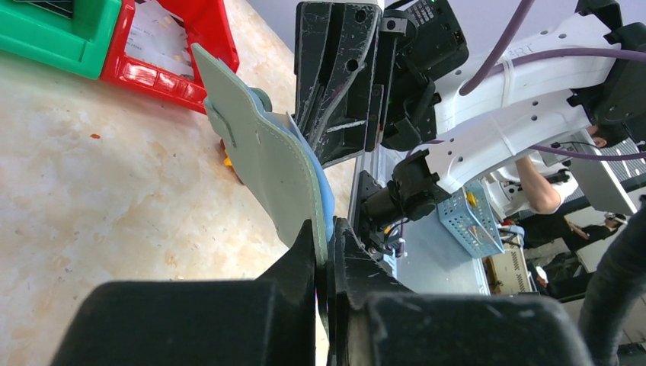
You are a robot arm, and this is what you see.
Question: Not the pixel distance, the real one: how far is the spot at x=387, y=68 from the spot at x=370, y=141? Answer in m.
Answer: 0.055

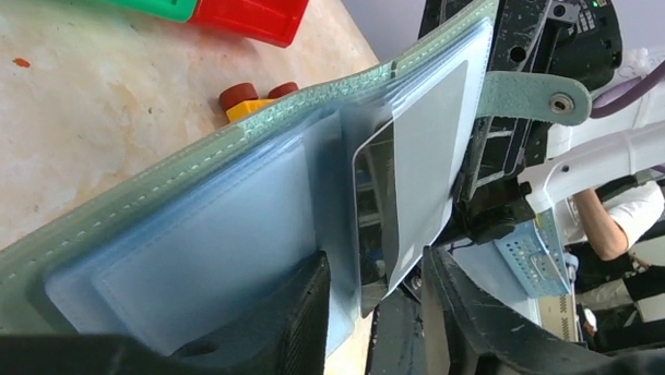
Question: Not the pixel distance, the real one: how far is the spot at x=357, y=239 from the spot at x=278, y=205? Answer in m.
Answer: 0.044

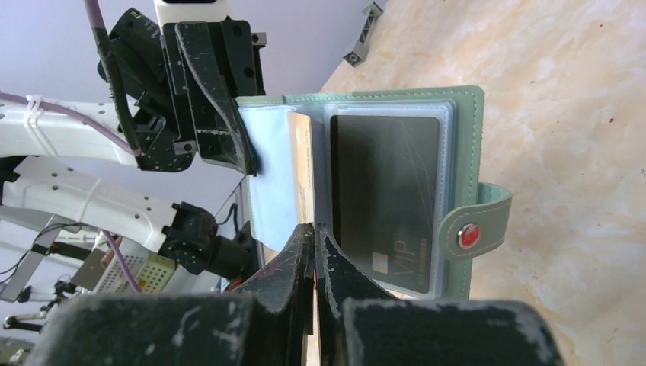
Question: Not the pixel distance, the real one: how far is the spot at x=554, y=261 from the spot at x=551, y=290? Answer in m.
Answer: 0.019

